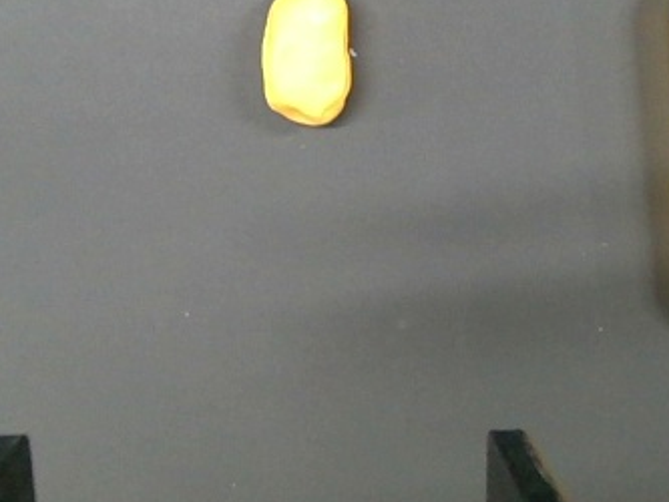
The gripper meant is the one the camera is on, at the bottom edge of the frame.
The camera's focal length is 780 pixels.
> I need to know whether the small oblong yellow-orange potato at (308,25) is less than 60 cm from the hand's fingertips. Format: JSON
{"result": true}
